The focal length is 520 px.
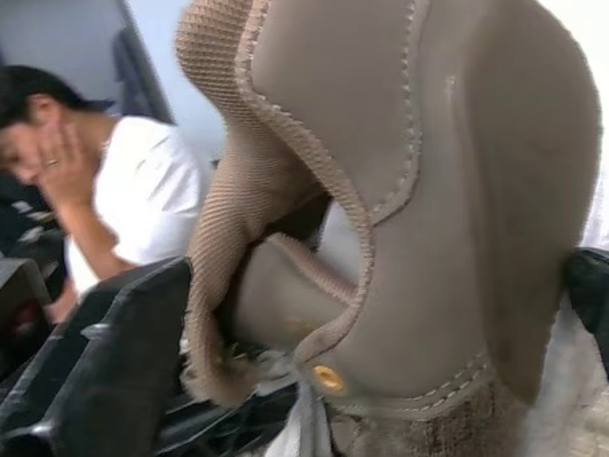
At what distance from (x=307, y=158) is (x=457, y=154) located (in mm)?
24

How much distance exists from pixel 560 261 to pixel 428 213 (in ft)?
0.108

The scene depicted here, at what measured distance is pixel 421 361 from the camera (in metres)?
0.087

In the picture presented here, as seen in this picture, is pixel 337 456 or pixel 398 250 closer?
pixel 398 250

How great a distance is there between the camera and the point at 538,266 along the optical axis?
0.093 metres

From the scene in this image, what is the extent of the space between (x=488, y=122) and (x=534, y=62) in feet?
0.059

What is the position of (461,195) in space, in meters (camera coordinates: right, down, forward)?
(0.025, -0.005, 0.081)

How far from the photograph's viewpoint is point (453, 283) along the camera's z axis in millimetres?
84

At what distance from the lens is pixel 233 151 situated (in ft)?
0.340

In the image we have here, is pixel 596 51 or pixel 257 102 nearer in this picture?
pixel 257 102

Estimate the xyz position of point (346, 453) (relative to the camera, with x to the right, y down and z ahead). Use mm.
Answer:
(9, 50, 116)

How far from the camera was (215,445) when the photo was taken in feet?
0.518

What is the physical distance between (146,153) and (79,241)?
0.199m

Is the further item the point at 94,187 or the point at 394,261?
the point at 94,187

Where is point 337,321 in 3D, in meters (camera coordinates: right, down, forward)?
(0.006, 0.016, 0.090)

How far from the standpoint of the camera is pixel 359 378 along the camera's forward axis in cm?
9.0

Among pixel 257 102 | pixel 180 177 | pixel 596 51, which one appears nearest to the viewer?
pixel 257 102

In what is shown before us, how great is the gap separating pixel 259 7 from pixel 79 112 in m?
0.987

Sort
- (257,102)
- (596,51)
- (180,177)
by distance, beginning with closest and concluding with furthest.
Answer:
1. (257,102)
2. (596,51)
3. (180,177)

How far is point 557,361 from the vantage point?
99mm

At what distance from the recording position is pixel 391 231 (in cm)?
8.4

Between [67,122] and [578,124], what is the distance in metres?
0.999

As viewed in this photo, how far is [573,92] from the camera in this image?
0.094 metres
